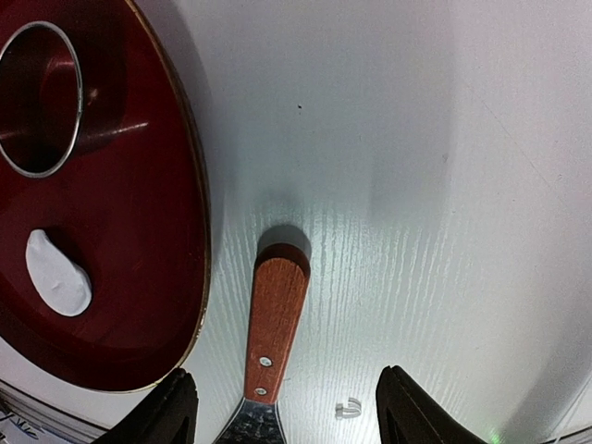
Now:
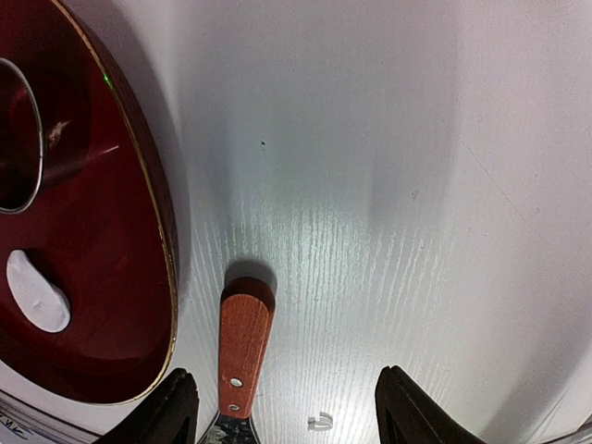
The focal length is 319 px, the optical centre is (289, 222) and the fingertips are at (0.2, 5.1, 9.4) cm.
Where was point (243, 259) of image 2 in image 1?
[277, 225]
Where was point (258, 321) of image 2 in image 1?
[293, 288]
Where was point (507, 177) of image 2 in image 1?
[528, 140]
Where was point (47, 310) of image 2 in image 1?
[67, 292]
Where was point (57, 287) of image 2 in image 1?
[80, 267]
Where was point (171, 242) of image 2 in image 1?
[208, 203]
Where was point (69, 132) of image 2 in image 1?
[104, 100]
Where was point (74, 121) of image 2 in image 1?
[108, 91]
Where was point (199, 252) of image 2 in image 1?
[231, 223]
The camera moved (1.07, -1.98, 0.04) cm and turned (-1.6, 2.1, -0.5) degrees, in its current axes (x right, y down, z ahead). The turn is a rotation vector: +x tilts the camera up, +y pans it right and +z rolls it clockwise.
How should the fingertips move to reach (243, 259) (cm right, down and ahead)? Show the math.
In image 1: (277, 225)
Lens distortion: small
Without the rotation = (277, 225) rotated by (1.6, -2.1, 0.5) degrees = (265, 216)
Shift in y = 216 − 259 = -43 px
Pixels from centre = 216 − 222 = -6 px
Depth = (focal length × move down − pixels from centre × move ahead) / shift = (319 × (-1.98) − (-6) × 0.04) / (-43) = (-631.62 − (-0.24)) / (-43) = -631.38 / (-43) = 14.7 cm
Right of the camera = (x − centre x) × depth / focal length = (243 − 289) × 14.7 / 319 = -2.1 cm
Down from the camera = (y − centre y) × depth / focal length = (259 − 222) × 14.7 / 319 = 1.7 cm
From the fingertips = (right, down, depth) − fingertips = (-2.1, 1.7, 14.7) − (0.2, 5.1, 9.4) = (-2.3, -3.4, 5.3) cm
If I closed now, would that point be between the fingertips? no
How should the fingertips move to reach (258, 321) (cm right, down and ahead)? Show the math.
In image 1: (293, 288)
Lens distortion: too large to triangulate
Estimated depth ≈ 14.2 cm
Right of the camera ≈ -1.4 cm
Down from the camera ≈ 4.6 cm
From the fingertips = (right, down, depth) − fingertips = (-1.4, 4.6, 14.2) − (0.2, 5.1, 9.4) = (-1.6, -0.5, 4.8) cm
If I closed now, would that point be between the fingertips? no
